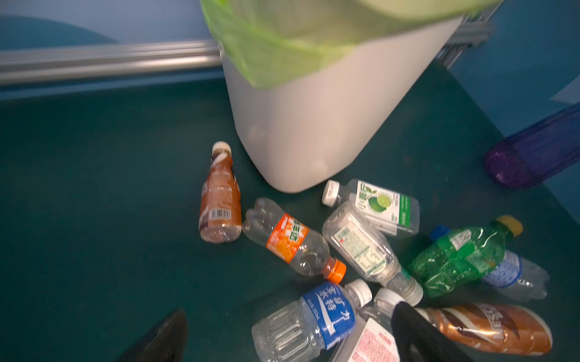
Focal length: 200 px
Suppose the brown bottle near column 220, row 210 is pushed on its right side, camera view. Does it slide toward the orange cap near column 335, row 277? no
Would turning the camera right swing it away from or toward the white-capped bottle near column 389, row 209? toward
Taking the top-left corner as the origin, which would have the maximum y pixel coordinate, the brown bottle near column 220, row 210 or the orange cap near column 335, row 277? the orange cap
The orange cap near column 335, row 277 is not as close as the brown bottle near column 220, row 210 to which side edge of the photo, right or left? left
